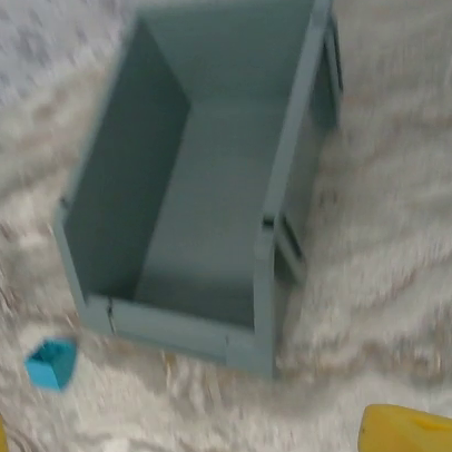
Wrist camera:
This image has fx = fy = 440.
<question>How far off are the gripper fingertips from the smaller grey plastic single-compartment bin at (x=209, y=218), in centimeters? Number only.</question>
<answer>29.3</answer>
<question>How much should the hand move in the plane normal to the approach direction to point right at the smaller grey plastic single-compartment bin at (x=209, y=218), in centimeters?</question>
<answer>2.8 to the right / 5.3 down</answer>
